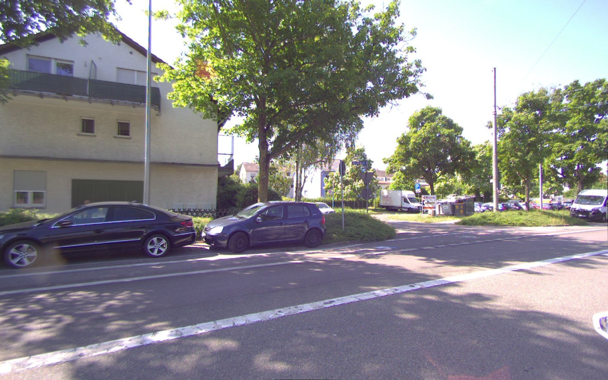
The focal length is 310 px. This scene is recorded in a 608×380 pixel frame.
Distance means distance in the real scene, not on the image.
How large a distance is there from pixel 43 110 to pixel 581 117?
40278 millimetres

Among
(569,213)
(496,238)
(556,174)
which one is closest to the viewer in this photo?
(496,238)

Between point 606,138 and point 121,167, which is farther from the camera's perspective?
point 606,138

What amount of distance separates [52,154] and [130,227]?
11.3 m

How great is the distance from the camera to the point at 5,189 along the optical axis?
48.4ft

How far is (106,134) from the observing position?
53.5 ft

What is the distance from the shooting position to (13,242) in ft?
22.4

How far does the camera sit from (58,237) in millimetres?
7206

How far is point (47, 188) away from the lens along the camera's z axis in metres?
15.4

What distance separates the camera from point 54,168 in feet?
50.7

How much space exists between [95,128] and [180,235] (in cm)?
1130

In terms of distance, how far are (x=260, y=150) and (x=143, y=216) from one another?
19.2ft

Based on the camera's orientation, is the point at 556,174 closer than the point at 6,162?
No

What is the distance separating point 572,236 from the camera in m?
12.1

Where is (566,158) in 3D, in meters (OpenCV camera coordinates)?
(23.53, -2.95, 28.18)

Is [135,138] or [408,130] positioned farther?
[408,130]

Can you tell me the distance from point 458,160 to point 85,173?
97.2ft

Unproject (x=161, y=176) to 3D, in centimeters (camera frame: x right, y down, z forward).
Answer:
(-806, -86, 1730)

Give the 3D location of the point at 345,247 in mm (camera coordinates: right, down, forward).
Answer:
(1221, 1675, 9800)

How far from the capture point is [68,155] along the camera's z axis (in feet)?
48.1

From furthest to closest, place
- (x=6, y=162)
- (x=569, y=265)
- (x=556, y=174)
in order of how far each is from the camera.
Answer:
(x=556, y=174)
(x=6, y=162)
(x=569, y=265)

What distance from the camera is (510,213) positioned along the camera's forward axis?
21.3m

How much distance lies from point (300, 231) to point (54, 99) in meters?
13.9
